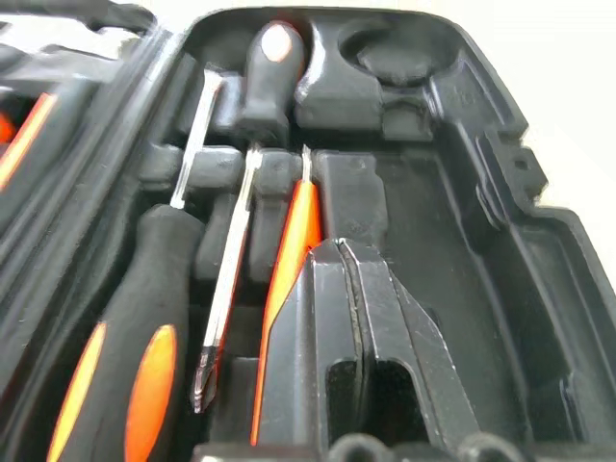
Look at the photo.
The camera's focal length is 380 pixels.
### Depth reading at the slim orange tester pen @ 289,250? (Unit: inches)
4.2

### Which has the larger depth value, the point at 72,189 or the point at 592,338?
point at 72,189

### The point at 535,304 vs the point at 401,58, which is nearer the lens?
point at 535,304

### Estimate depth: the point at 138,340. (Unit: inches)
3.4

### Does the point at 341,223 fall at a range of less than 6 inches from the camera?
Yes

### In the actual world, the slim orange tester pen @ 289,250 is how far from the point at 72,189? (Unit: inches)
2.7

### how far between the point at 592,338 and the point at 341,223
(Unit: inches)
2.7

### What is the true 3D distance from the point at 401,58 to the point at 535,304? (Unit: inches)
5.3

